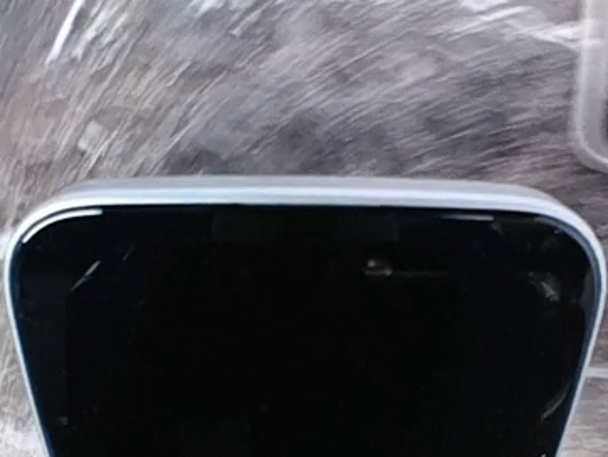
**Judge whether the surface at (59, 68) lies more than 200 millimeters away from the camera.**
yes

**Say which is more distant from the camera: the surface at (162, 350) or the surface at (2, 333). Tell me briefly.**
That's the surface at (2, 333).

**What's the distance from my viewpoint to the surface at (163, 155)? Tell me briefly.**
Around 230 millimeters.

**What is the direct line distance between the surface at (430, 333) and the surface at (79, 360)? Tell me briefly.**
Approximately 48 millimeters.

